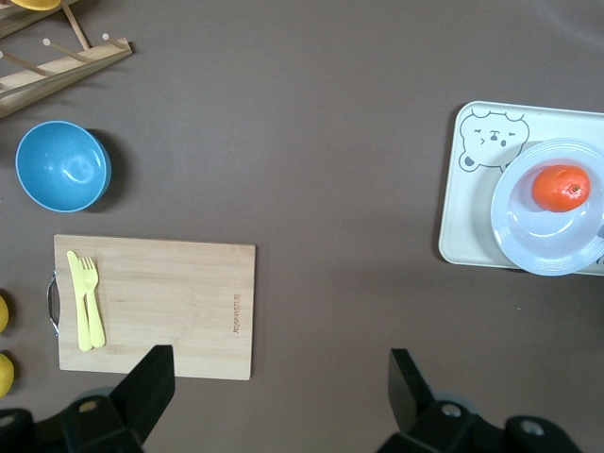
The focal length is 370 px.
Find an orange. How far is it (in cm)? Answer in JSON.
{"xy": [562, 186], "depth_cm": 54.1}
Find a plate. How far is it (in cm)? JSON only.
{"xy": [545, 243], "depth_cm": 61.4}
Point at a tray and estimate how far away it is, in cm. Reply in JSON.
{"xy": [494, 131], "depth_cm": 59.0}
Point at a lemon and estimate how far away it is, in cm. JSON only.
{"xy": [3, 302], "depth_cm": 60.1}
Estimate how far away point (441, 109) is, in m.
0.586
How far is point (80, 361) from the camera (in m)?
0.628
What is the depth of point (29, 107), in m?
0.578
